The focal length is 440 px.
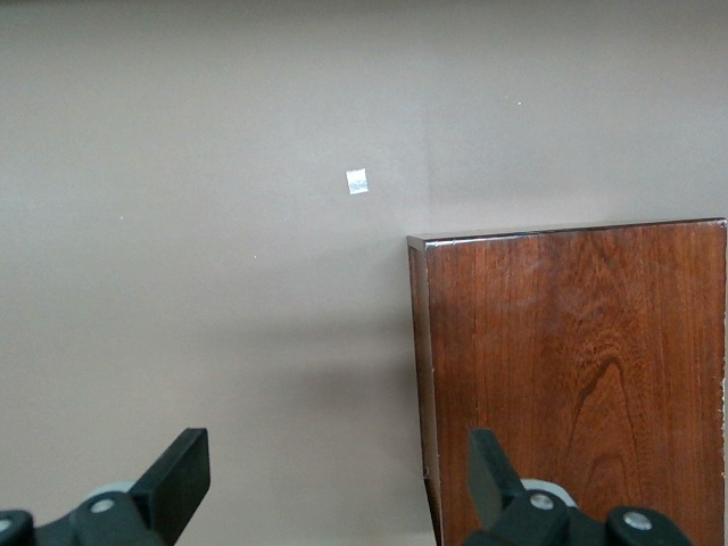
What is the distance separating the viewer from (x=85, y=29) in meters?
0.552

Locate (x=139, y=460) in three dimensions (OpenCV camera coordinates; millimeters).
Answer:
(-319, 255, 612)

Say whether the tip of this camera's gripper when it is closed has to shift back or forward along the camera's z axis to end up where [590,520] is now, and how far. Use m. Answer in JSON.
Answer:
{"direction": "back", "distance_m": 0.061}

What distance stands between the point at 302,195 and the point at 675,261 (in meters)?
0.413

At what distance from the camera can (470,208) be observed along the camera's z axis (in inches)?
22.69

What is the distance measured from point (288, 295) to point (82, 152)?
1.066ft

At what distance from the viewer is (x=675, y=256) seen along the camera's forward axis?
0.372 meters

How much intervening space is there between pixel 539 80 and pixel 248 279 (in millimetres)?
456

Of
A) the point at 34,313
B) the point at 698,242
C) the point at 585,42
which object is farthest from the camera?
the point at 34,313

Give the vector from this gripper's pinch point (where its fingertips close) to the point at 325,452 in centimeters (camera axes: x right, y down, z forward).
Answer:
(-4.7, 17.9, 44.5)

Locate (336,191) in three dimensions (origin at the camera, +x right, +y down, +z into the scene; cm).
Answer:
(-4.1, -11.2, 57.4)

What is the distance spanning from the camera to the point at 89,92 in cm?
56.1

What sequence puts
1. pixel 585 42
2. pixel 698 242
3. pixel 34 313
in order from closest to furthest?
pixel 698 242 → pixel 585 42 → pixel 34 313

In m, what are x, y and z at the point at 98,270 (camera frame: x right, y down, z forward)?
(-0.360, -0.011, 0.585)

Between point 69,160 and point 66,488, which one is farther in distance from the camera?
point 66,488

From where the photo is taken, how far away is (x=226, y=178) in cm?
57.2

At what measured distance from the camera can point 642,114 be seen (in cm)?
56.3

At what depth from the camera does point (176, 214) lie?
0.577 metres

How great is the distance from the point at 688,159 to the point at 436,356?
1.517ft

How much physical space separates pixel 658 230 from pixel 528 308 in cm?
12.7

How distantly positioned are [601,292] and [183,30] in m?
0.569

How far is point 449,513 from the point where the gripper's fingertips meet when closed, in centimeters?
29.0

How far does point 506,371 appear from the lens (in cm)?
38.2

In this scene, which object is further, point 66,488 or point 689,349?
point 66,488

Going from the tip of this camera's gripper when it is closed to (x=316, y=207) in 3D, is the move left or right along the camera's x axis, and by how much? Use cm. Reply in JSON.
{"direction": "left", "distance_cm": 5.6}

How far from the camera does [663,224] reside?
14.56 inches

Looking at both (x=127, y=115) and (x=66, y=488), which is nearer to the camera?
(x=127, y=115)
